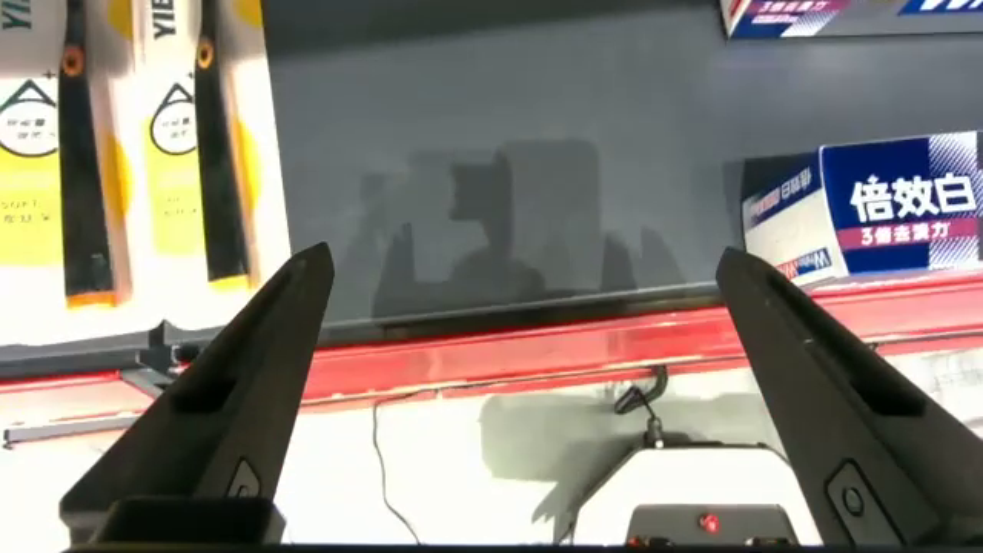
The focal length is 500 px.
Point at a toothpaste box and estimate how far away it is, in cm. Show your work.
Position in the image: (857, 209)
Edges: (858, 143), (872, 276)
Apparent size = √((872 − 858)² + (276 − 143)²) = 134 px
Real size ≈ 4.5 cm
Distance = focal length × real size ÷ apparent size = 500 × 4.5 ÷ 134 = 16.8 cm
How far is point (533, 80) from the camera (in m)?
0.239
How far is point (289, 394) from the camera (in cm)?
10.3
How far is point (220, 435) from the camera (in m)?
0.074
